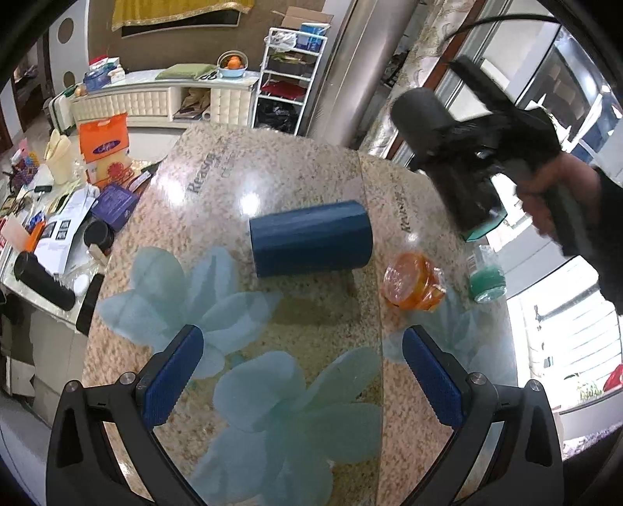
[INFO] object width the blue cup: 0.067 meters
[INFO] object length the blue cup: 0.118 meters
[INFO] the green-capped bottle distance to camera: 0.298 meters
[INFO] estimated 3D distance, the blue cup near column 309, row 237 to the granite table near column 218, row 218: 0.131 meters
[INFO] the orange jar vs the granite table nearer camera: the orange jar
